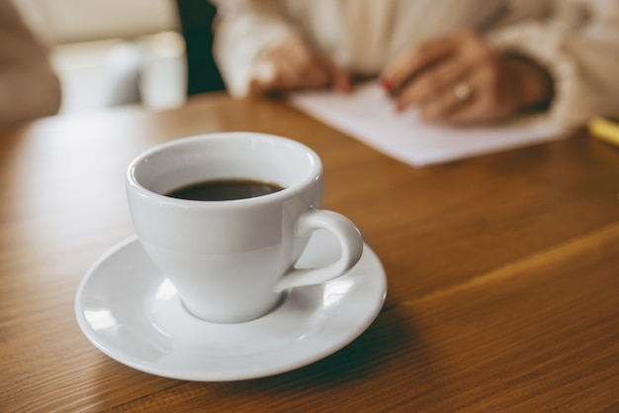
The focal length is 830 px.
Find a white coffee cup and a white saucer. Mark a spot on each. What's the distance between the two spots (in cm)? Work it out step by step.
White coffee cup: pixel (234, 231), depth ≈ 38.5 cm
White saucer: pixel (223, 349), depth ≈ 39.4 cm
Difference in the image plane ≈ 5.6 cm
Depth difference = 39.4 - 38.5 = 0.9 cm
Distance = √(difference in the image plane² + depth difference²) = √(5.6² + 0.9²) = 5.7 cm
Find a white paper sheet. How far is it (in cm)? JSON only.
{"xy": [412, 130], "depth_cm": 72.3}
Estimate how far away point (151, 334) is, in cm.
40.2
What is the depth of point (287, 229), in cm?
40.1
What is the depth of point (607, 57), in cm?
73.3
